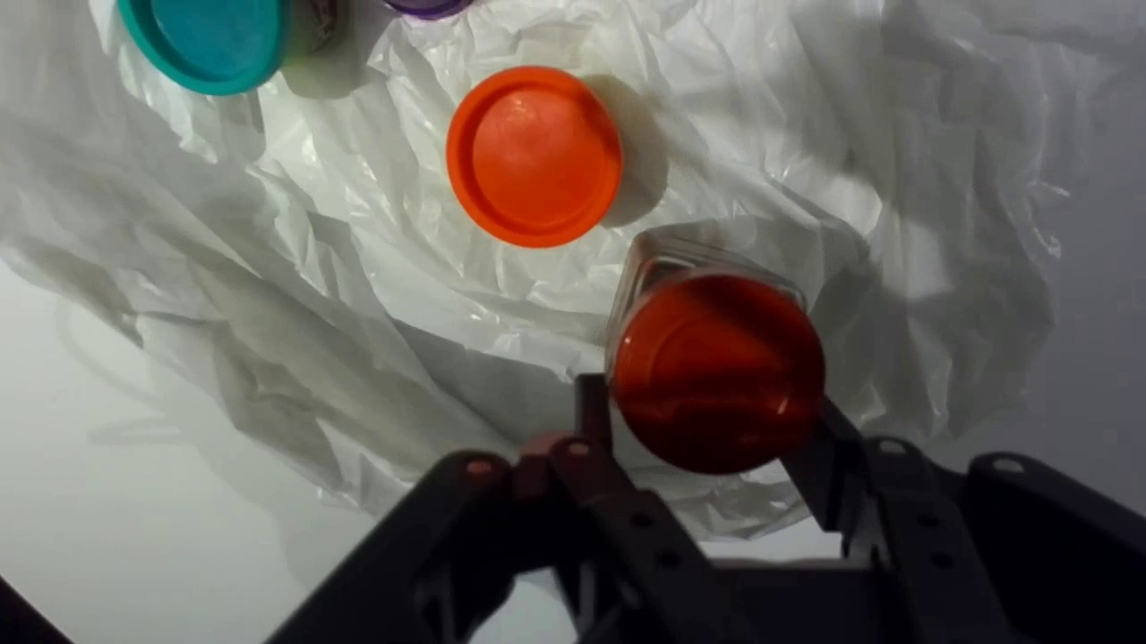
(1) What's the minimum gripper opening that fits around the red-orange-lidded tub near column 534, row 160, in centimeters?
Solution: About 5.1 centimeters, judging by the image.
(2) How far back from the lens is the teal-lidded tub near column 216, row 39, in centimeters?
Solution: Around 19.3 centimeters.
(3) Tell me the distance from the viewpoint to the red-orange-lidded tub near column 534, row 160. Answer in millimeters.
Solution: I'd estimate 192 millimeters.
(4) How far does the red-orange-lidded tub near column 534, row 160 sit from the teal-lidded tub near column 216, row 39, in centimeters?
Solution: I'd say 10.0 centimeters.
